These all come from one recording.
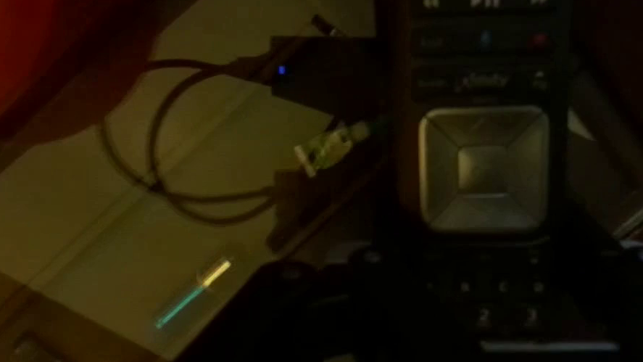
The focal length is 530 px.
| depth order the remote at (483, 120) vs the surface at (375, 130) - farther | the surface at (375, 130) |
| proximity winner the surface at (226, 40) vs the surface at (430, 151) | the surface at (430, 151) |
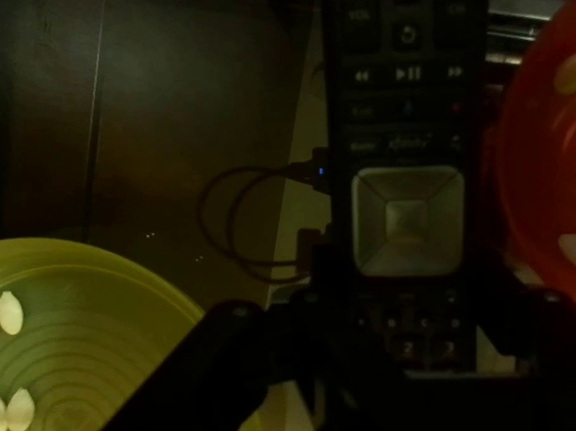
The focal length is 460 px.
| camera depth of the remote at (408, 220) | 140 millimeters |
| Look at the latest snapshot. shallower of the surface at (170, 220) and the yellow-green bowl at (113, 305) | the yellow-green bowl at (113, 305) |
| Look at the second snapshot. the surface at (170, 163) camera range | 295 millimeters |
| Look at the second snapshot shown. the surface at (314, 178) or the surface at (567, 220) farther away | the surface at (314, 178) |
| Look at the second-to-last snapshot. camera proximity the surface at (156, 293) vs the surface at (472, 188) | the surface at (472, 188) |
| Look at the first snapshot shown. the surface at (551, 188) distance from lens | 137 millimeters |
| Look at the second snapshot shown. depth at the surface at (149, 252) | 303 millimeters |
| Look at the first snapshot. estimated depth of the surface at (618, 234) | 180 millimeters |
